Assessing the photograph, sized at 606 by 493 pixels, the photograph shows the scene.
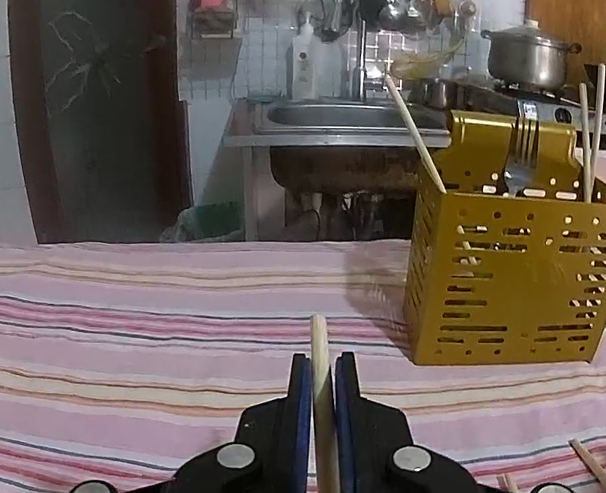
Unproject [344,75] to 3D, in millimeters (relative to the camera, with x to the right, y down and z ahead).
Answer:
(128, -547, 1411)

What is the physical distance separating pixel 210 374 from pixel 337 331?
0.101m

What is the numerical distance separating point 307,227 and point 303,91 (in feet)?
1.426

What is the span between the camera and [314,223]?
146.2 centimetres

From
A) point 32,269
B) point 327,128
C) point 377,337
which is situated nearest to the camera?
point 377,337

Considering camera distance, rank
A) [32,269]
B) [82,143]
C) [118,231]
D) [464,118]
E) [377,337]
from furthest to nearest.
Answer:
[118,231], [82,143], [32,269], [377,337], [464,118]

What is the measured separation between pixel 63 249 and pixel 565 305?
0.463 meters

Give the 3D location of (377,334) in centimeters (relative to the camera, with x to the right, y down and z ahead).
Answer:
(5.6, 6.6, 34.2)

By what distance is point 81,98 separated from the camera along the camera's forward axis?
4.666ft

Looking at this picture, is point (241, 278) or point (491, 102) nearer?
point (241, 278)

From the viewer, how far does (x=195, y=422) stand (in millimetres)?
257

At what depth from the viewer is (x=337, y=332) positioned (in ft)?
1.114

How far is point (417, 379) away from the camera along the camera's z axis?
0.296 meters

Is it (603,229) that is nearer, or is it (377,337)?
(603,229)

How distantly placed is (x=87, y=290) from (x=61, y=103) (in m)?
1.347

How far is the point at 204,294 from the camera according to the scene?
382 mm

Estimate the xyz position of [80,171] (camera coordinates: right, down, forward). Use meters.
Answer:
(-0.812, -0.274, 1.538)

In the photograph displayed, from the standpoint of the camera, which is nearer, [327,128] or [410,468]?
[410,468]

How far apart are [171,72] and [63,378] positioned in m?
1.342

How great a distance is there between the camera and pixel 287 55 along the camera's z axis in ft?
4.619

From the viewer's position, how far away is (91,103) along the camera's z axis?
1.435 metres

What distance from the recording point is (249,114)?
1171mm

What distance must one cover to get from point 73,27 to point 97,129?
37.7cm
